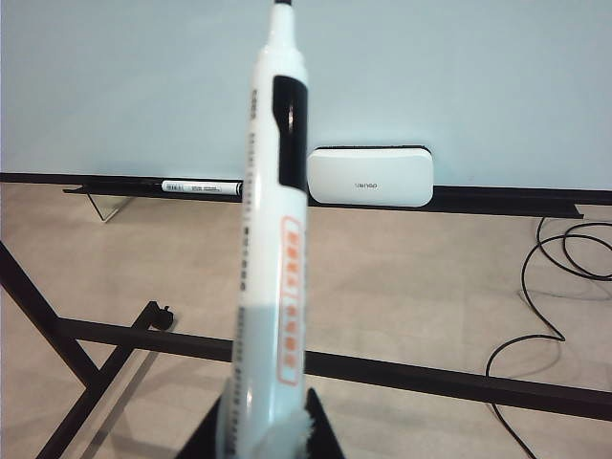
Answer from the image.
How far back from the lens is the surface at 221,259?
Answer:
150.9 centimetres.
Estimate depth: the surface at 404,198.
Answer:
43.8 centimetres.
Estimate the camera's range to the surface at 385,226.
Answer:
149.6 centimetres.
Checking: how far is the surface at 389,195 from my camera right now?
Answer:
43.8 centimetres.
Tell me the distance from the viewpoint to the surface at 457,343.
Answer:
109.0 centimetres.
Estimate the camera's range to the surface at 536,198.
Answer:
42.3 centimetres.
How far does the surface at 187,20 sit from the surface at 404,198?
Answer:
27.0 centimetres.
